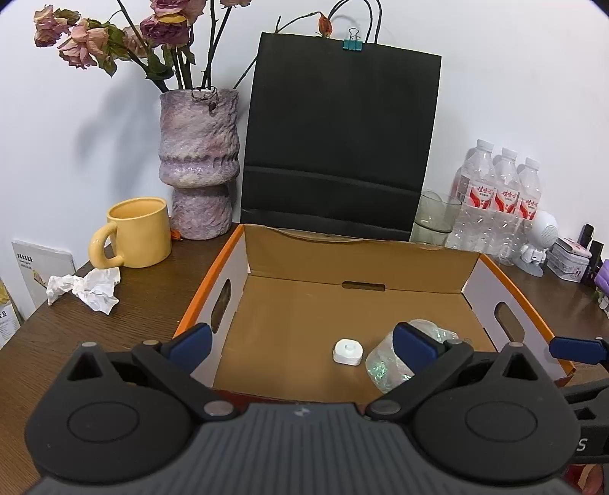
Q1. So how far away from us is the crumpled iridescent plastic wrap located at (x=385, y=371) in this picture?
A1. It's about 0.216 m away.

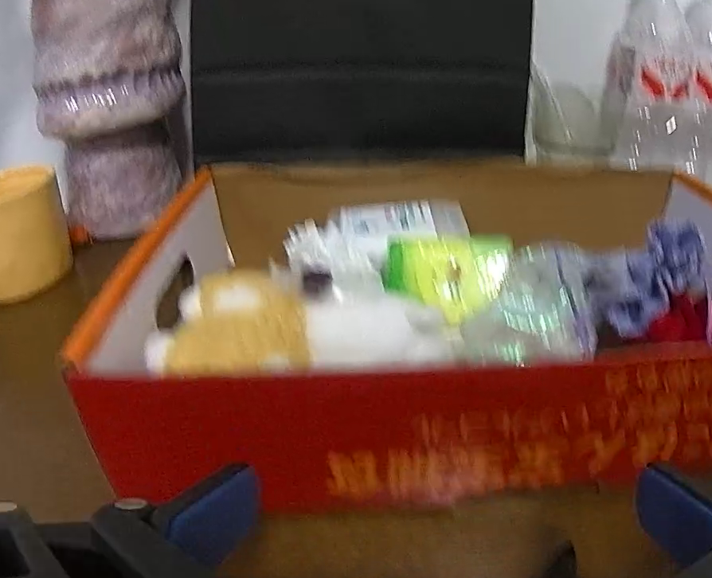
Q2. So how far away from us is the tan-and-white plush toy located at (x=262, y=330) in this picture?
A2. It's about 0.232 m away.

